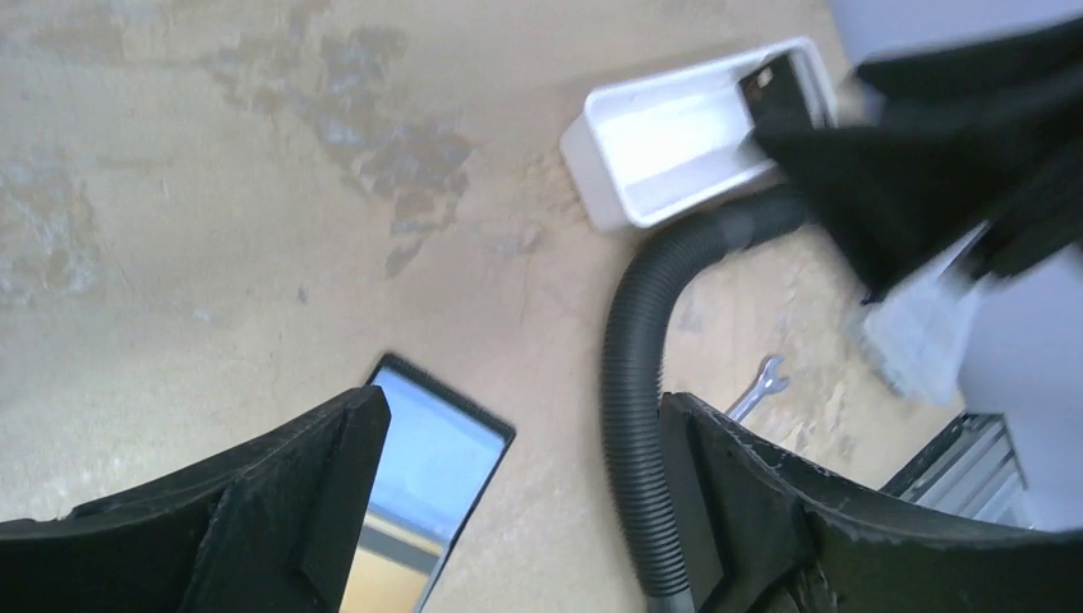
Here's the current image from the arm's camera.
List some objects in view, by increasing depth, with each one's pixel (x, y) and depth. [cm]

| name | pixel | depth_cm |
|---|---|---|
| black rectangular object | [443, 450] | 35.3 |
| black corrugated hose | [645, 296] | 40.6 |
| white plastic bin | [644, 152] | 46.3 |
| metal wrench | [768, 382] | 50.3 |

